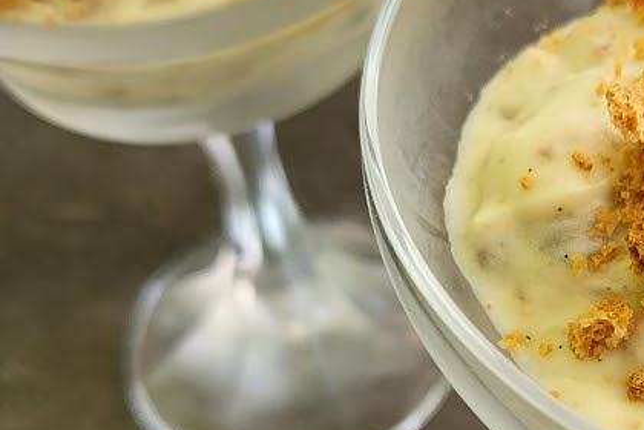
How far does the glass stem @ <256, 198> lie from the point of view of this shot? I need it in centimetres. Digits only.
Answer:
32.1
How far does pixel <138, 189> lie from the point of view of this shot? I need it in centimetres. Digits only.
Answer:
33.0
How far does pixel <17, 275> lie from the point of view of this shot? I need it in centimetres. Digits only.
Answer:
31.6
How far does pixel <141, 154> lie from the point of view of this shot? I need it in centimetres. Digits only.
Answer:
33.6
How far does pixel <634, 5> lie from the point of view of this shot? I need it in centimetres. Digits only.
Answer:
24.0
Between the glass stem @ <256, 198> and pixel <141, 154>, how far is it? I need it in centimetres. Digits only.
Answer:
2.7
